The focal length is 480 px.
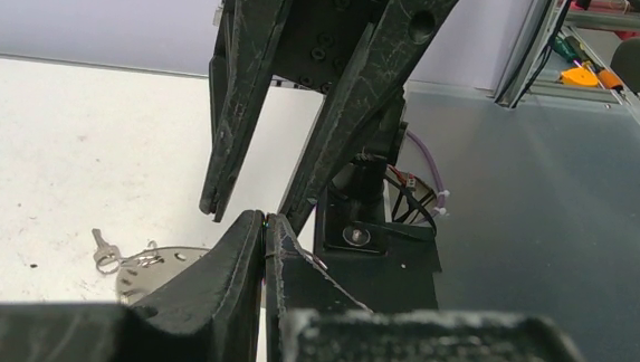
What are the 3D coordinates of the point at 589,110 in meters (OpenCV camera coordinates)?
(0.446, -0.119, 0.833)

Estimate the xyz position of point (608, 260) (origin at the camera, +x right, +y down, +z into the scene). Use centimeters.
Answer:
(32.6, 9.0, 57.5)

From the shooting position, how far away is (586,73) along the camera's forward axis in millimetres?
951

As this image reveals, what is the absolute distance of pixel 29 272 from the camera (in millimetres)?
463

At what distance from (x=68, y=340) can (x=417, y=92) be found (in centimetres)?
81.6

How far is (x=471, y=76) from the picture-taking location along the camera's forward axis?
82.3 cm

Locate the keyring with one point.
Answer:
(159, 268)

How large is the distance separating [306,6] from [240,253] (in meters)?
0.10

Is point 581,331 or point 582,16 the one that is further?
point 582,16

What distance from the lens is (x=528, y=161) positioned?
2.310 ft

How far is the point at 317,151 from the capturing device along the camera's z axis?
156mm

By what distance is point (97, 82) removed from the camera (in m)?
0.73

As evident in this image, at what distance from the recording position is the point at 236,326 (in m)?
0.08

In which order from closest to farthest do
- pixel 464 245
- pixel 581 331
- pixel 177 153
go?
pixel 581 331, pixel 464 245, pixel 177 153

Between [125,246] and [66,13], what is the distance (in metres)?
0.50

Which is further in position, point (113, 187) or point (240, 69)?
point (113, 187)

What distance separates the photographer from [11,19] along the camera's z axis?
2.582ft

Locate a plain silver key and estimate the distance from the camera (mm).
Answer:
(103, 250), 494 mm

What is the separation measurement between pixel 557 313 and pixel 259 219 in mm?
469
